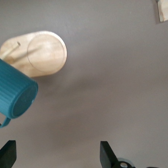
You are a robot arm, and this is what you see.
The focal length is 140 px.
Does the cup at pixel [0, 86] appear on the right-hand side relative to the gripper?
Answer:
No
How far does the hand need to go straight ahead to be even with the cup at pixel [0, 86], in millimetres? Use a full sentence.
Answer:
In the gripper's forward direction, the gap from the tips to the cup at pixel [0, 86] measures 66 mm.
